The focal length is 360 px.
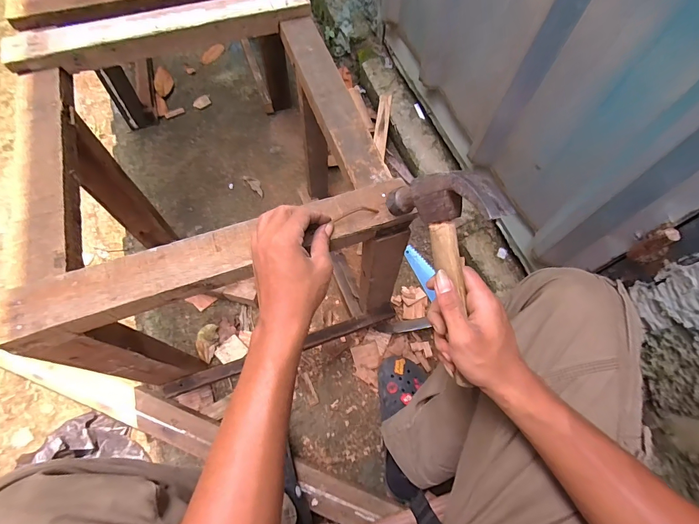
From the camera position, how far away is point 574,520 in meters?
0.335

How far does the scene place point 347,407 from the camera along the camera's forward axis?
734mm

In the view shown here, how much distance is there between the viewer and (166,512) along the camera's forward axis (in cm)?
30.3

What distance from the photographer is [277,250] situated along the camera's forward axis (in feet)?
1.102

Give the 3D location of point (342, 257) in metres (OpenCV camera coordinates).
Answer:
(-0.016, -0.009, 0.812)

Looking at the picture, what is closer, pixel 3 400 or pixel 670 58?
pixel 670 58

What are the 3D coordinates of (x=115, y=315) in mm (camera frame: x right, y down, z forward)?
(-247, 56, 378)

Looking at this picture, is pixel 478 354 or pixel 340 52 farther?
pixel 340 52

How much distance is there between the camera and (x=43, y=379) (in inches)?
27.72

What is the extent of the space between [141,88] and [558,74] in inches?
42.77

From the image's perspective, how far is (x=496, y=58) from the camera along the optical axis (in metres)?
0.654

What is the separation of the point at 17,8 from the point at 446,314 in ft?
2.619

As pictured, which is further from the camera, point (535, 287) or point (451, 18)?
point (451, 18)

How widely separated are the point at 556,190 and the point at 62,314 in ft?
2.401

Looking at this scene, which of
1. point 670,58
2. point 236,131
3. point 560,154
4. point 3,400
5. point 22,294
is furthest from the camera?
point 236,131

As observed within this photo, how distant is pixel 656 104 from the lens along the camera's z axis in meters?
0.442

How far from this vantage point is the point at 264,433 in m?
0.279

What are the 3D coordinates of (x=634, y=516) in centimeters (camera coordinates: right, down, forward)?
(22.5, 20.1, 28.3)

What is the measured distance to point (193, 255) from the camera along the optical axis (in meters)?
0.392

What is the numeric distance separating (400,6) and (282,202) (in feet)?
1.858

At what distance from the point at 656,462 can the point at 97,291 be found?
35.91 inches

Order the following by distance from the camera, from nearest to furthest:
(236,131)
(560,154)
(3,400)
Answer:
(560,154)
(3,400)
(236,131)

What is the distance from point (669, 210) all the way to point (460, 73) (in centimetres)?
48.2
